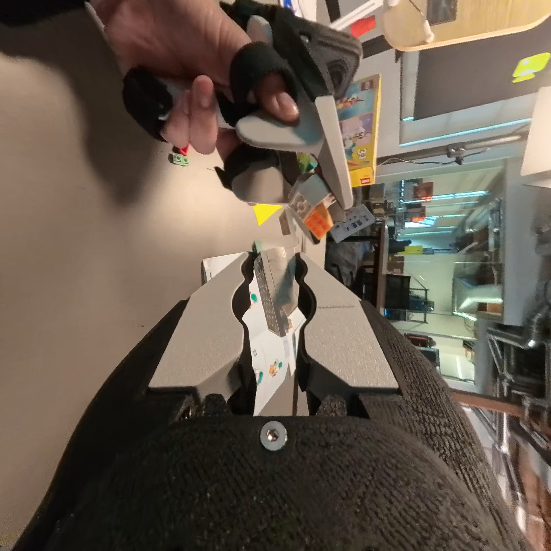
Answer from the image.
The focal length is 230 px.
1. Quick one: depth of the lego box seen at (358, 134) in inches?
15.3
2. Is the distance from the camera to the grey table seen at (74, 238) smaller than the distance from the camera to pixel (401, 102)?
Yes
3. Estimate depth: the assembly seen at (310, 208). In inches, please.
5.9
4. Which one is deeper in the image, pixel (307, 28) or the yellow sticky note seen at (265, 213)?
yellow sticky note seen at (265, 213)
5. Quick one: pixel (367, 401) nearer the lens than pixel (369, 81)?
Yes
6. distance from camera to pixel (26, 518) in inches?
5.2
